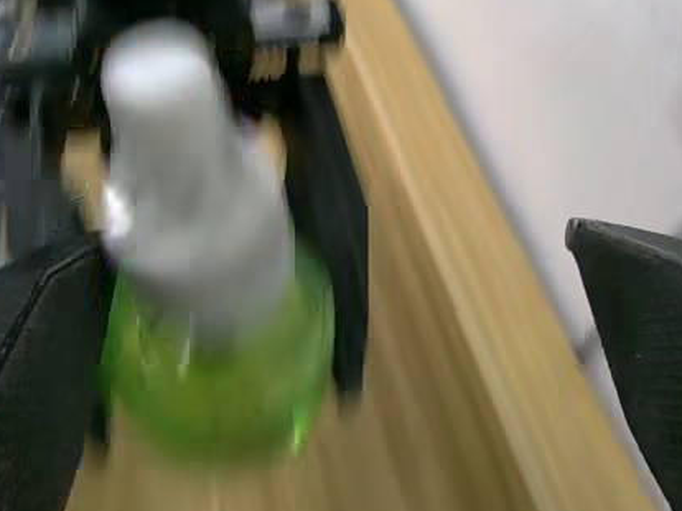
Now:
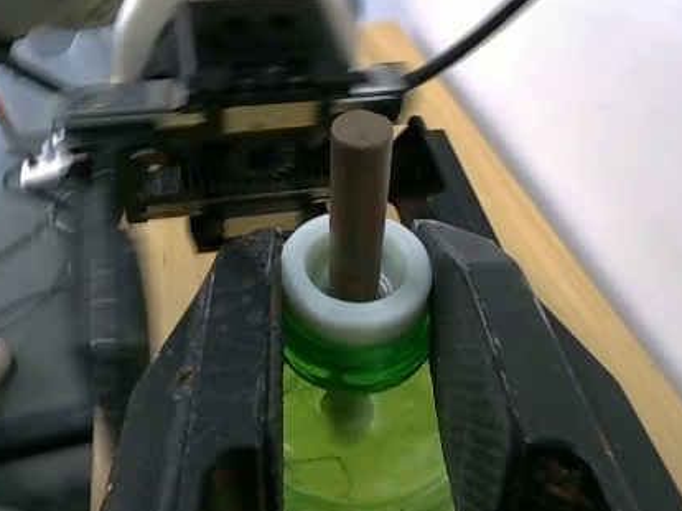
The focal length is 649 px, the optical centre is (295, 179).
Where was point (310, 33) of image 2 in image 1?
moved
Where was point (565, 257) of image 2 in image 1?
[481, 184]
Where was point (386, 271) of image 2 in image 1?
moved
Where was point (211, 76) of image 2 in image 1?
moved
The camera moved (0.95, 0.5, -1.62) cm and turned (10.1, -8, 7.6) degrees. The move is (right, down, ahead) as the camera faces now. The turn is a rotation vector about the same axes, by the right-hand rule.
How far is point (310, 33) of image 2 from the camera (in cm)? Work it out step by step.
Match in image 1: it moved, so can't triangulate
Depth ≈ 14.8 cm
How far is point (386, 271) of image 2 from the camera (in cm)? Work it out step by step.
Match in image 1: it moved, so can't triangulate
Depth ≈ 9.0 cm
